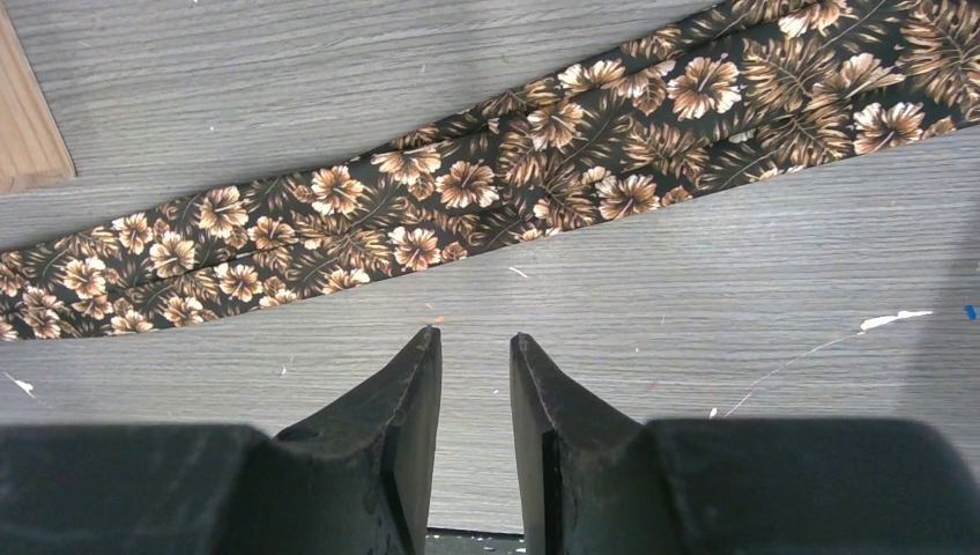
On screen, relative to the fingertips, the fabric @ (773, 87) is higher.
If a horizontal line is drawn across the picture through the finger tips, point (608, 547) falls below it.
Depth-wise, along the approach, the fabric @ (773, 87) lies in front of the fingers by 9.2 centimetres.
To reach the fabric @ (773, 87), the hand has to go right.
